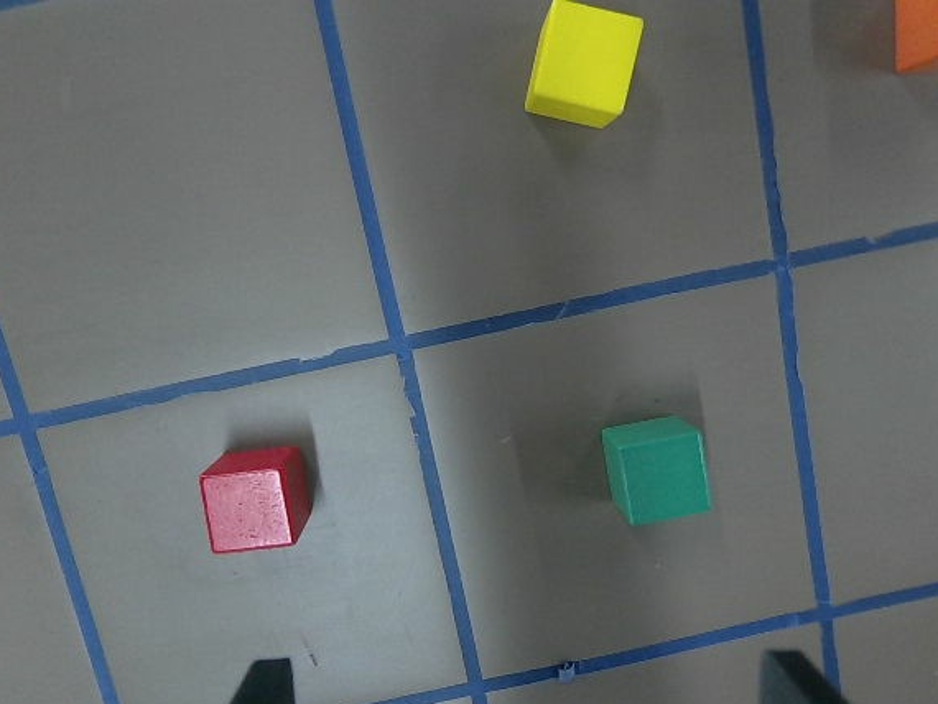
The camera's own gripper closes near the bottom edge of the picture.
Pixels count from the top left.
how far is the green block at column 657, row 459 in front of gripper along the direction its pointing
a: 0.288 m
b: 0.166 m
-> a
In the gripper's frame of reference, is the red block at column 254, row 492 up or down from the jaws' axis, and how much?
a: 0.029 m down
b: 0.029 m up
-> a
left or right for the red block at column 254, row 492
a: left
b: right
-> a
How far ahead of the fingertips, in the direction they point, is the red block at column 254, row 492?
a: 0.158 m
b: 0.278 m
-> b
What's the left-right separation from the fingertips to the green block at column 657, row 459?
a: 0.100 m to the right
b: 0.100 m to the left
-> a
